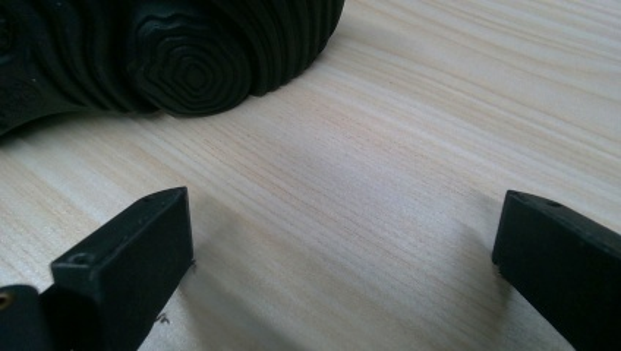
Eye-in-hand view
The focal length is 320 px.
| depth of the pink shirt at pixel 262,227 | no pink shirt visible |
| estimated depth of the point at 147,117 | 12.4 cm |
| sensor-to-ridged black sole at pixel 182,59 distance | 9.7 cm |
